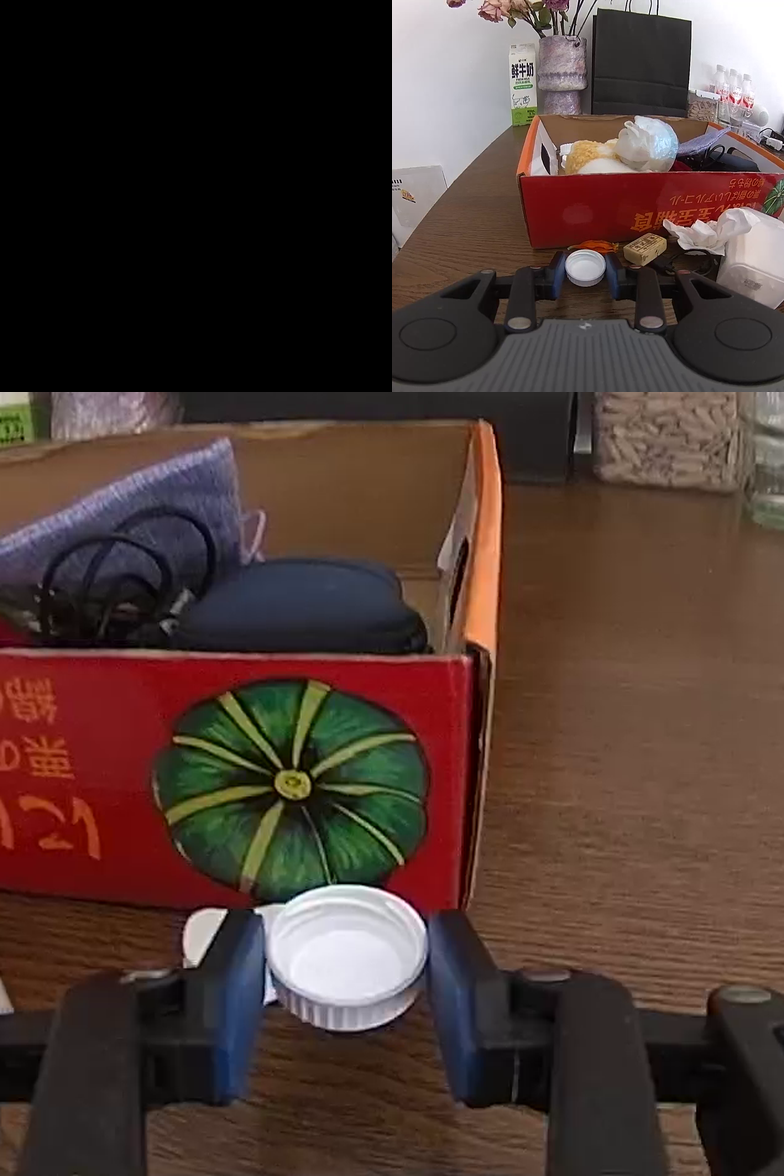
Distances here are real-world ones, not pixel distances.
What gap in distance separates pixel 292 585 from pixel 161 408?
1.400 ft

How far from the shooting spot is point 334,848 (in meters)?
0.200

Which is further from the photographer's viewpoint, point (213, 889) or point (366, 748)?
point (213, 889)

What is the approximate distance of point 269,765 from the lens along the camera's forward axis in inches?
7.42

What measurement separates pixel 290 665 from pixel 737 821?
0.460ft

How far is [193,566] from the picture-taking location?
0.266 m

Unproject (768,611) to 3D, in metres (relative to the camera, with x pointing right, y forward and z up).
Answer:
(0.164, 0.372, 0.072)

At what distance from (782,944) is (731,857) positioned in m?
0.034

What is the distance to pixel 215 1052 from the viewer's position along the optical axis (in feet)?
0.290

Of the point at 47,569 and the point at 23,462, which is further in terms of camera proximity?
the point at 23,462

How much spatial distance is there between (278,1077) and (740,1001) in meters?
0.110

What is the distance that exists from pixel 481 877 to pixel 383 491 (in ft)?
0.672

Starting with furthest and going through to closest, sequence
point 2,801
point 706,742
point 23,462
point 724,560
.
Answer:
point 724,560, point 23,462, point 706,742, point 2,801

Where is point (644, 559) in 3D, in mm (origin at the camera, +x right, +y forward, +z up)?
(123, 426, 107)

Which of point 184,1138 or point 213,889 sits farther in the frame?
point 213,889

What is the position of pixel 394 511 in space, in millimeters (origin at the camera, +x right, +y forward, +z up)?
(1, 376, 114)

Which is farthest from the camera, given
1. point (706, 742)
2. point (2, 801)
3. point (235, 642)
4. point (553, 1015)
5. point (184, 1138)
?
point (706, 742)

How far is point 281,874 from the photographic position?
0.677ft

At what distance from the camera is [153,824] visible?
20.1 cm

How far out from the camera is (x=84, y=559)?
25.0 cm

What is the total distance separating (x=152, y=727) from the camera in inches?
7.31

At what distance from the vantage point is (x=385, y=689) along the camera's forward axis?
176 millimetres
